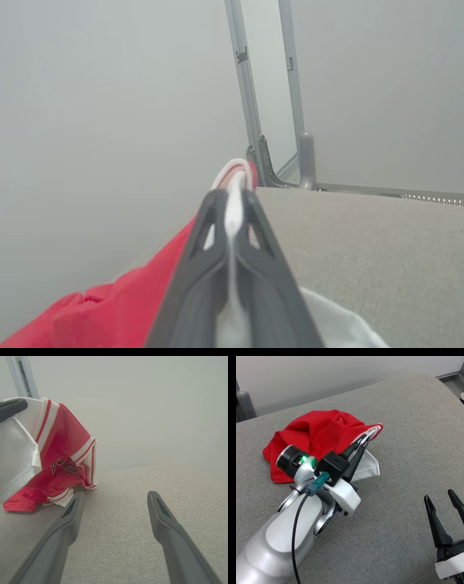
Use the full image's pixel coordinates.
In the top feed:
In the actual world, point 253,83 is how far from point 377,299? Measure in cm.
~83.9 centimetres

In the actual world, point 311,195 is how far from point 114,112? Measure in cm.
~40.3 centimetres

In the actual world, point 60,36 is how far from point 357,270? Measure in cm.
~56.1 centimetres

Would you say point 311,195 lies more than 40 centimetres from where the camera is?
yes

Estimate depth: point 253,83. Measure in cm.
~107.6 centimetres

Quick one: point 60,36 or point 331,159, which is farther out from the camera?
point 331,159

